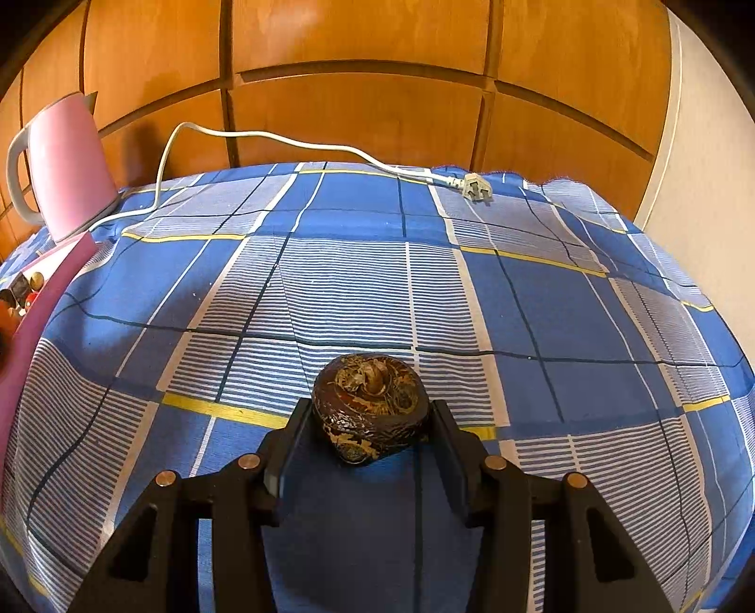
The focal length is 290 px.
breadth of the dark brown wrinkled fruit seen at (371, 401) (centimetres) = 4.2
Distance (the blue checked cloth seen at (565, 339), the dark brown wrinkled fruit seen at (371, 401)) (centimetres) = 14.1
